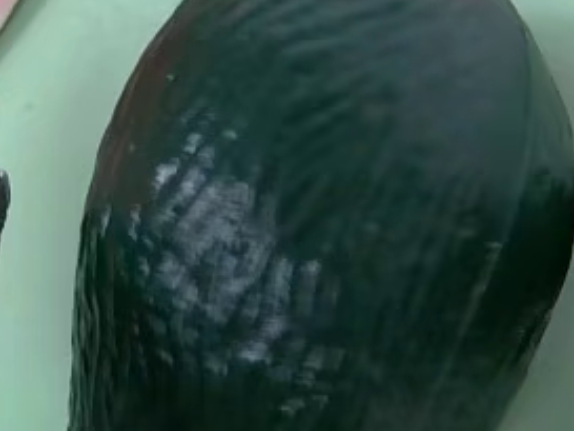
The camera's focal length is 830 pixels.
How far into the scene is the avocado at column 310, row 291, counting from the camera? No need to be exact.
8 centimetres

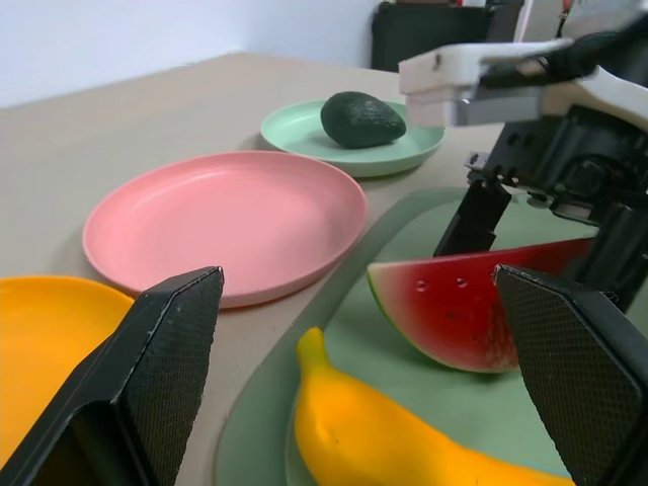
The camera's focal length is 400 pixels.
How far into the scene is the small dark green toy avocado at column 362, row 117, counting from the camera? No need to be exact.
38 centimetres

